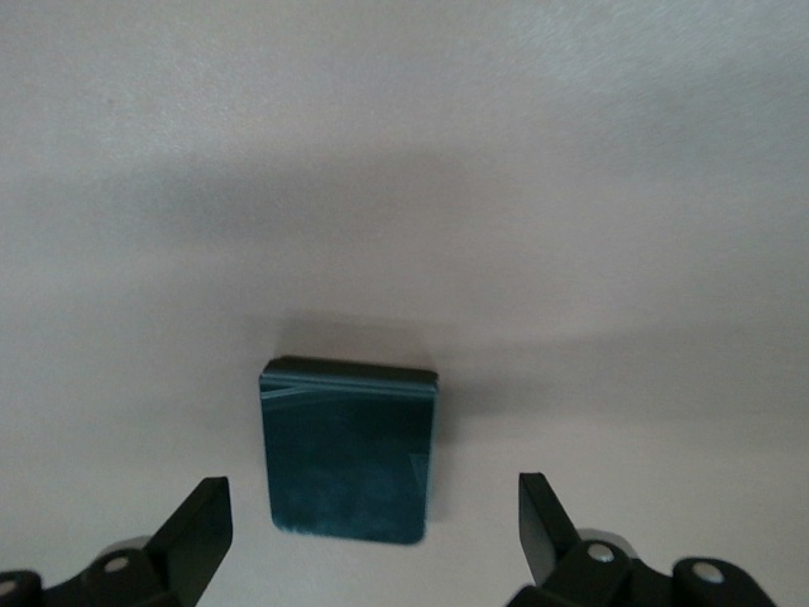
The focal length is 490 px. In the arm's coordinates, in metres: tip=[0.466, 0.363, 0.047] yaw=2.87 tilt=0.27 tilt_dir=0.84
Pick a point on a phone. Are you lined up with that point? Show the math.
Phone: at (350, 450)
Spot straight below the gripper: (389, 427)
Offset right in the image ≈ -0.015 m
Offset up in the image ≈ -0.013 m
Image right, in the arm's axes = (cos(yaw), sin(yaw)) = (cos(2.87), sin(2.87)) = (-0.963, 0.268)
Image up, in the arm's axes = (-sin(yaw), cos(yaw)) = (-0.268, -0.963)
Move = offset right · image right + offset up · image up = -0.015 · (-0.963, 0.268) + (-0.013) · (-0.268, -0.963) = (0.018, 0.008) m
Goal = tip + move = (0.466, 0.363) + (0.018, 0.008) = (0.484, 0.371) m
Length of the move = √(0.018² + 0.008²) = 0.01970 m
Lined up (within 0.02 m)? 0.01970 < 0.02, so yes
